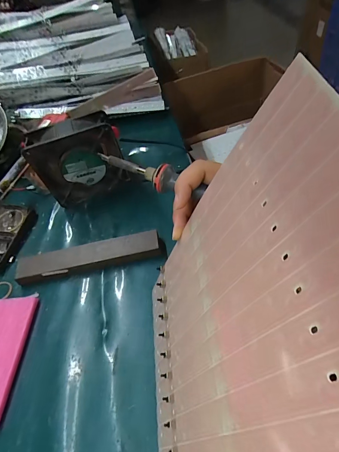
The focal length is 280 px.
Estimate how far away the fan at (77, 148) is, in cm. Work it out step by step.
Endpoints: (27, 163), (116, 132)
Physical size ≈ 14.1 cm
Size in the image = √((116 − 27)² + (163 − 132)²) = 94 px
Distance from the camera = focal length × physical size / size in the image = 280 × 14.1 / 94 = 42.0 cm
